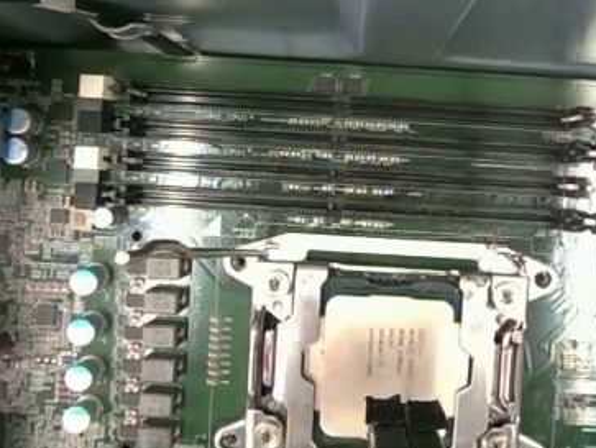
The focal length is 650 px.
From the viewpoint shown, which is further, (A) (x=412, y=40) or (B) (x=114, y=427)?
(B) (x=114, y=427)

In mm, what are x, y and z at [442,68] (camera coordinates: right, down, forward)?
(45, -49, 197)

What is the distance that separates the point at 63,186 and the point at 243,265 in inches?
2.45

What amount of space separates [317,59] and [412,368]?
0.328 ft

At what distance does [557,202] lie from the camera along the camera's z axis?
19.6 centimetres

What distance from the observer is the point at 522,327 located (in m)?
0.20

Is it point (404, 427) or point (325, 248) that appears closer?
point (404, 427)

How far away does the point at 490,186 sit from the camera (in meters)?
0.20

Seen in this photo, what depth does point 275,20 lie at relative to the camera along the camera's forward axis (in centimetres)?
16.9

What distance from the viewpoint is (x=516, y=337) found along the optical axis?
19.7cm

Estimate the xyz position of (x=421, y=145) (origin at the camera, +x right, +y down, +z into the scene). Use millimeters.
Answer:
(39, -25, 200)

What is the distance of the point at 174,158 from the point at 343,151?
2.07 inches

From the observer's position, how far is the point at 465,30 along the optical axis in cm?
15.5

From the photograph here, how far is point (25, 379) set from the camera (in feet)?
0.71

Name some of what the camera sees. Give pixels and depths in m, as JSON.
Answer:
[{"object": "cpu", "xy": [391, 348], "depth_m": 0.198}]

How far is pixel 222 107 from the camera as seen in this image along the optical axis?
20.5cm

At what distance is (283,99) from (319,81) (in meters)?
0.01

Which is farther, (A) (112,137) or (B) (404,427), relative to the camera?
(A) (112,137)
